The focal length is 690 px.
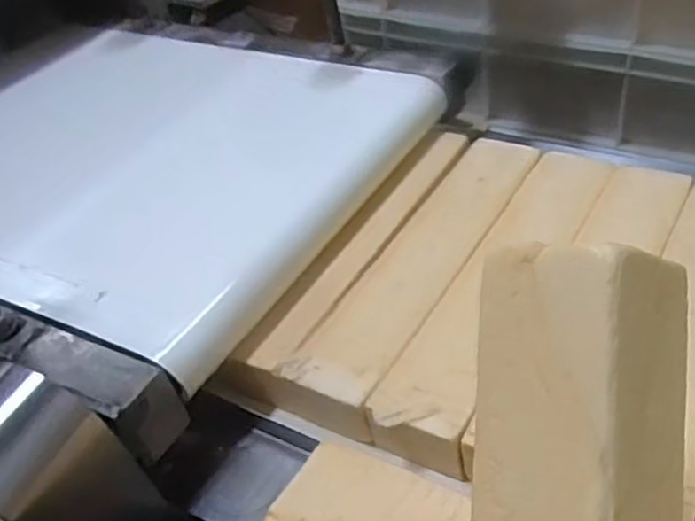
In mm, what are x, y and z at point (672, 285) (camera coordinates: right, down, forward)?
(134, 10, 267)

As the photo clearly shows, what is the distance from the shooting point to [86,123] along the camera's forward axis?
39.02 inches

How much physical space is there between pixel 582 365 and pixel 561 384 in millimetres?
11

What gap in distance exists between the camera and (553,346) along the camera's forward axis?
0.242 metres

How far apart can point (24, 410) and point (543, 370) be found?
33.7cm

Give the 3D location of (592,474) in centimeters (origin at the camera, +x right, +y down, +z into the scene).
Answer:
(8.4, 7.3, 22.3)

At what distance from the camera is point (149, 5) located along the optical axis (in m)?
1.079

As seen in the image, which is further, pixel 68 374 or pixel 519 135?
pixel 519 135

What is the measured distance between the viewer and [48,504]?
1.464 ft

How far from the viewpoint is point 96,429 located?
47.2 cm

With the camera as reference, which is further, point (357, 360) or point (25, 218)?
point (25, 218)

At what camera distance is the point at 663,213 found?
23.48 inches

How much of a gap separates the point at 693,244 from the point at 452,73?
13.23 inches

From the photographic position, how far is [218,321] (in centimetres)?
56.2

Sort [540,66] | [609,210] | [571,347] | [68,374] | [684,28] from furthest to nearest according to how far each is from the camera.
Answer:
[540,66] > [684,28] > [609,210] > [68,374] > [571,347]

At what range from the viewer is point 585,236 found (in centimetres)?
59.2

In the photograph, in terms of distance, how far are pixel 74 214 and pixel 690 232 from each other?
0.817 metres

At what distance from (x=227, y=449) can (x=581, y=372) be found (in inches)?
15.43

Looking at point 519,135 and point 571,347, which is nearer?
point 571,347

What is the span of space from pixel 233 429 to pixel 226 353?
0.062m

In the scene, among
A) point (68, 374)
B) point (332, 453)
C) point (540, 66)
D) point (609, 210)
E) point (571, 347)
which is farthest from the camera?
point (540, 66)

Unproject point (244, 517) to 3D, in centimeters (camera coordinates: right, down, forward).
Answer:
(-7.5, 19.2, 52.0)

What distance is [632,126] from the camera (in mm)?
847
